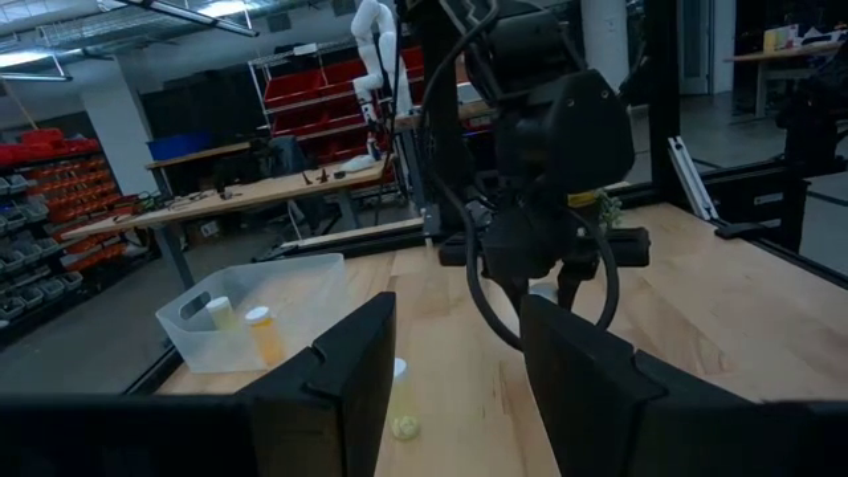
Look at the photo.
In which direction and by how much should the end effector translate sideways to align with the white cap seen at [257, 316] (millimetres)?
Answer: Left: 195 mm.
Robot, how far forward along the gripper's axis is the white cap seen at [257, 316] from your fingertips (millimetres)?
Answer: Approximately 311 mm.
